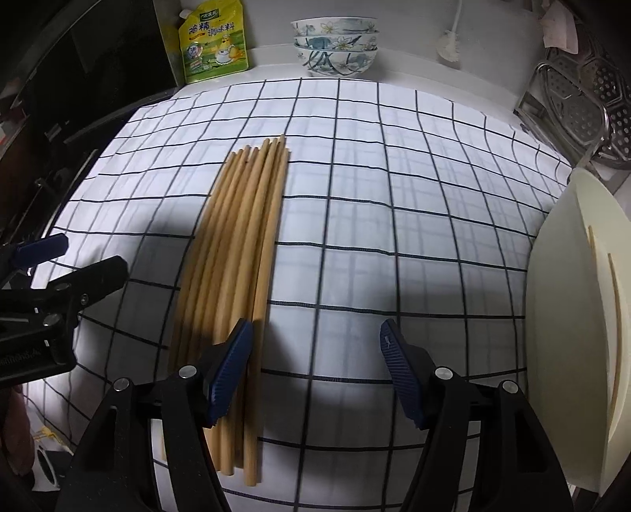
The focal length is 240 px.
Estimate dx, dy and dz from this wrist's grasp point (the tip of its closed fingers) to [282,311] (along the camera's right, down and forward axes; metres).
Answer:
(-0.020, -0.013, 0.004)

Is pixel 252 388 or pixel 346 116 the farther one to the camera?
pixel 346 116

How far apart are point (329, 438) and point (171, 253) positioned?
15.4 centimetres

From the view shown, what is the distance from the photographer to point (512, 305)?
0.433 ft

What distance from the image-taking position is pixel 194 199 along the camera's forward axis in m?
0.170

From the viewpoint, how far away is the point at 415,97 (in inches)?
8.58

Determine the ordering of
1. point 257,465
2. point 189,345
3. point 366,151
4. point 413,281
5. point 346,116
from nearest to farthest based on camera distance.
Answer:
1. point 257,465
2. point 189,345
3. point 413,281
4. point 366,151
5. point 346,116

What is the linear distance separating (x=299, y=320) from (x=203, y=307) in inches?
2.23

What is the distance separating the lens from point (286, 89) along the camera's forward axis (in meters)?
0.232

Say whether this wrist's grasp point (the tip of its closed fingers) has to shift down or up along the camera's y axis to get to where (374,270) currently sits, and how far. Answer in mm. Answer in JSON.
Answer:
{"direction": "up", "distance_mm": 35}

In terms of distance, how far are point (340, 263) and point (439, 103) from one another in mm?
246

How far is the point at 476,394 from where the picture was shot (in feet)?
0.208

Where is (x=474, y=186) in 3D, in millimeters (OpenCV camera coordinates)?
(145, -76, 180)

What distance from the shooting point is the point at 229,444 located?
0.095 metres

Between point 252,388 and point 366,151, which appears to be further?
point 366,151

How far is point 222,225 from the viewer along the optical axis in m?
0.154

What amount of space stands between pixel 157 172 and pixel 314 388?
232mm

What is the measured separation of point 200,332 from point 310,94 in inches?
10.51

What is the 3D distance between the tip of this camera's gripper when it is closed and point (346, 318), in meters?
0.018

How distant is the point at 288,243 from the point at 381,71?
1.253 ft

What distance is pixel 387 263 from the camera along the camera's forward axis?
146mm

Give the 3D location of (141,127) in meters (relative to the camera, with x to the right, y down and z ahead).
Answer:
(-0.246, -0.198, 0.230)

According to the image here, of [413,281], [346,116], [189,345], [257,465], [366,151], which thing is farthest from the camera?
[346,116]

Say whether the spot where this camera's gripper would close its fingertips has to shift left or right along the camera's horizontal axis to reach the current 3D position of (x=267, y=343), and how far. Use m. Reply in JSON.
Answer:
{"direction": "left", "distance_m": 0.028}

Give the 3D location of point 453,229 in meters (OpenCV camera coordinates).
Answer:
(0.101, -0.029, 0.158)

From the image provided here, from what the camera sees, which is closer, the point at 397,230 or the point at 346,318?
the point at 346,318

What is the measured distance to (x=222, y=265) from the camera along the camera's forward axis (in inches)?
5.58
